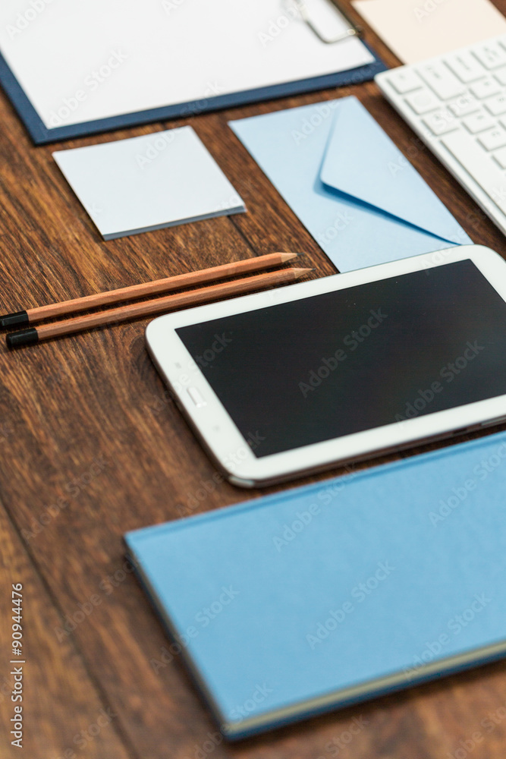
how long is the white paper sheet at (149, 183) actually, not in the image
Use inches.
approx. 3.9 inches
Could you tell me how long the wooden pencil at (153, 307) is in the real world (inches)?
approx. 6.6 inches
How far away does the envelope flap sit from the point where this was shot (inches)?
approx. 29.4 inches
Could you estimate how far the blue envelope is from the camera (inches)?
approx. 28.9 inches
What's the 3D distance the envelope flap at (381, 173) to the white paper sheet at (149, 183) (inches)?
approx. 5.6 inches
